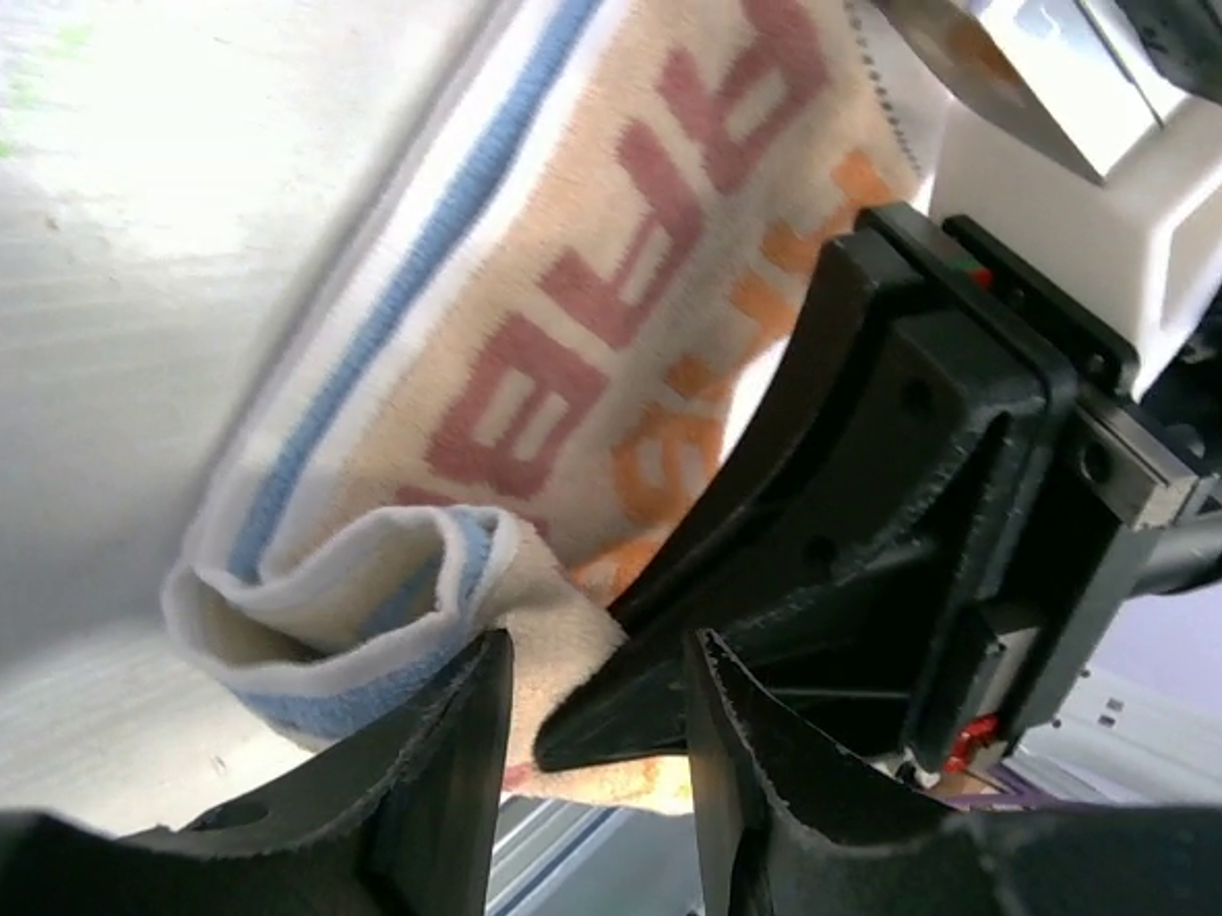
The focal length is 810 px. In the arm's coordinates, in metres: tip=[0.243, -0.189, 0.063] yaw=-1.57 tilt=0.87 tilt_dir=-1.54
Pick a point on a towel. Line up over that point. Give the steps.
Towel: at (480, 435)
Spot straight below the gripper: (403, 492)
Offset right in the picture ≈ 0.012 m
Offset up in the picture ≈ 0.016 m
Picture right, in the arm's axes = (cos(yaw), sin(yaw)) = (cos(-1.57), sin(-1.57)) = (0.001, -1.000)
Picture up, in the arm's axes = (-sin(yaw), cos(yaw)) = (1.000, 0.001)
Move = offset right × picture right + offset up × picture up = 0.012 × (0.001, -1.000) + 0.016 × (1.000, 0.001) = (0.016, -0.012) m
Goal = tip + move = (0.243, -0.189) + (0.016, -0.012) = (0.259, -0.201) m
Distance to move = √(0.016² + (-0.012)²) = 0.02000 m
Lined up already (within 0.02 m)? 0.02000 ≥ 0.02, so no
